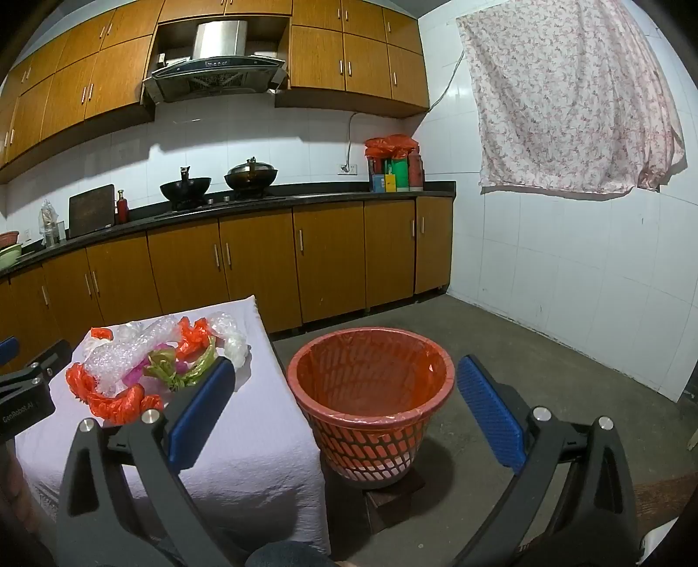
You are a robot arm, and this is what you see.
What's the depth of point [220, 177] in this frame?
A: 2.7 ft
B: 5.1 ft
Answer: B
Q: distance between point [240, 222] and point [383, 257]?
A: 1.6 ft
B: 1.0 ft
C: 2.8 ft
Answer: C
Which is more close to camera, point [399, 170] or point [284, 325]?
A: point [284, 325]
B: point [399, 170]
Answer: A
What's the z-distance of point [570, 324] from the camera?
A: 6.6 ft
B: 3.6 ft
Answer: B
